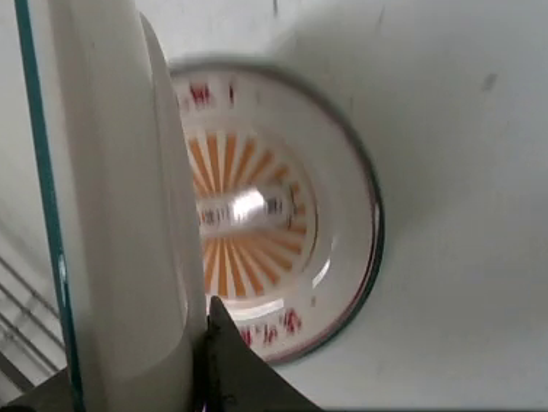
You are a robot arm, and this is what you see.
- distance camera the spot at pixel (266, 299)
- 37.8 centimeters
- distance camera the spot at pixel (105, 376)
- 7.1 centimeters
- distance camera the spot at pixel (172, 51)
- 36.5 centimeters
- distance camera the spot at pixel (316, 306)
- 37.0 centimeters
